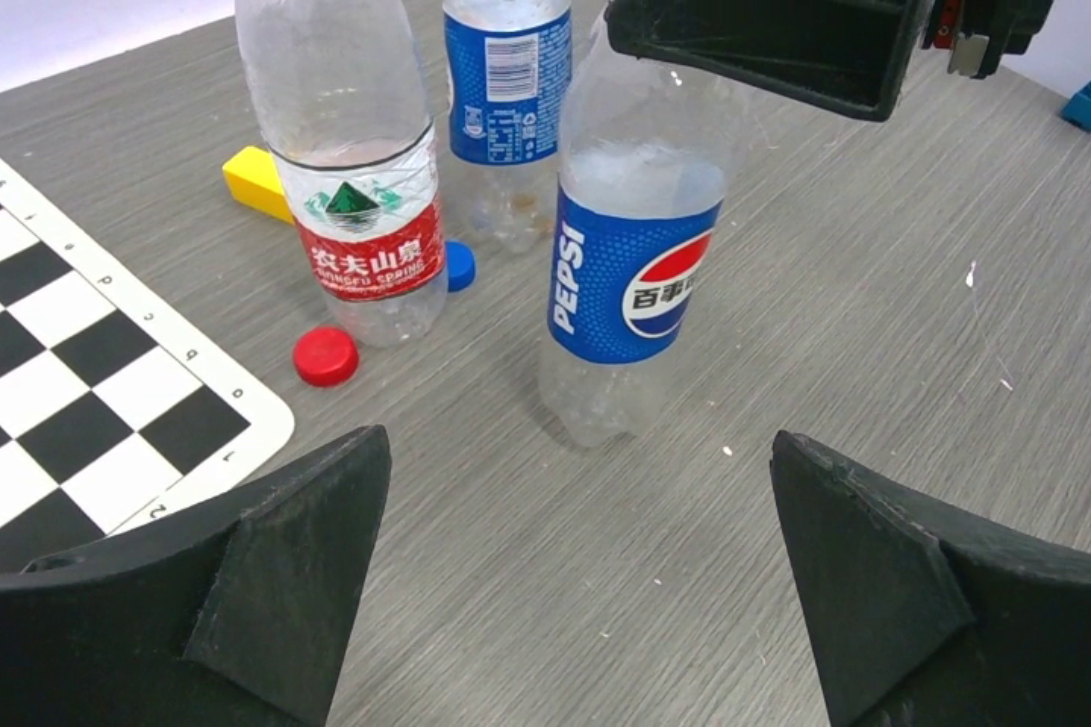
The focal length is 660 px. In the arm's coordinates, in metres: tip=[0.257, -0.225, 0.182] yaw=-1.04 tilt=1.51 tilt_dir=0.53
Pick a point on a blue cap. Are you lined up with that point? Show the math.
Blue cap: pixel (464, 250)
Where the gripper would land if it went straight down: (549, 637)
Offset right in the image ~ -0.058 m
Offset up in the image ~ 0.211 m
Image right, in the arm's axes = (cos(yaw), sin(yaw)) = (cos(-1.04), sin(-1.04)) = (0.506, -0.862)
Image up, in the arm's axes = (-sin(yaw), cos(yaw)) = (0.862, 0.506)
Move = offset right * image right + offset up * image up = -0.058 * (0.506, -0.862) + 0.211 * (0.862, 0.506) = (0.153, 0.157) m
Goal = tip + move = (0.257, -0.225) + (0.153, 0.157) = (0.410, -0.068) m
Length of the move = sqrt(0.153**2 + 0.157**2) = 0.219 m
Lined up (within 0.02 m)? 0.219 >= 0.02, so no
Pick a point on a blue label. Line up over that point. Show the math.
Blue label: pixel (625, 261)
Where the gripper would land if it went straight down: (549, 637)
Offset right in the image ~ 0.018 m
Offset up in the image ~ 0.090 m
Image right, in the arm's axes = (cos(yaw), sin(yaw)) = (cos(-1.04), sin(-1.04)) = (0.506, -0.862)
Image up, in the arm's axes = (-sin(yaw), cos(yaw)) = (0.862, 0.506)
Move = offset right * image right + offset up * image up = 0.018 * (0.506, -0.862) + 0.090 * (0.862, 0.506) = (0.087, 0.030) m
Goal = tip + move = (0.257, -0.225) + (0.087, 0.030) = (0.344, -0.195) m
Length of the move = sqrt(0.087**2 + 0.030**2) = 0.092 m
Lined up to begin with (within 0.02 m)? 0.092 >= 0.02, so no
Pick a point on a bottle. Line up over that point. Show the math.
Bottle: pixel (329, 52)
Where the gripper would land if it went straight down: (549, 637)
Offset right in the image ~ -0.085 m
Offset up in the image ~ 0.139 m
Image right, in the arm's axes = (cos(yaw), sin(yaw)) = (cos(-1.04), sin(-1.04)) = (0.506, -0.862)
Image up, in the arm's axes = (-sin(yaw), cos(yaw)) = (0.862, 0.506)
Move = offset right * image right + offset up * image up = -0.085 * (0.506, -0.862) + 0.139 * (0.862, 0.506) = (0.077, 0.144) m
Goal = tip + move = (0.257, -0.225) + (0.077, 0.144) = (0.334, -0.081) m
Length of the move = sqrt(0.077**2 + 0.144**2) = 0.163 m
Lined up to begin with (within 0.02 m)? 0.163 >= 0.02, so no
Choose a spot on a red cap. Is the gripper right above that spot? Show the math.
Red cap: pixel (325, 355)
Where the gripper would land if it went straight down: (549, 637)
Offset right in the image ~ -0.120 m
Offset up in the image ~ 0.131 m
Image right, in the arm's axes = (cos(yaw), sin(yaw)) = (cos(-1.04), sin(-1.04)) = (0.506, -0.862)
Image up, in the arm's axes = (-sin(yaw), cos(yaw)) = (0.862, 0.506)
Move = offset right * image right + offset up * image up = -0.120 * (0.506, -0.862) + 0.131 * (0.862, 0.506) = (0.052, 0.170) m
Goal = tip + move = (0.257, -0.225) + (0.052, 0.170) = (0.309, -0.055) m
Length of the move = sqrt(0.052**2 + 0.170**2) = 0.178 m
Lined up (within 0.02 m)? 0.178 >= 0.02, so no
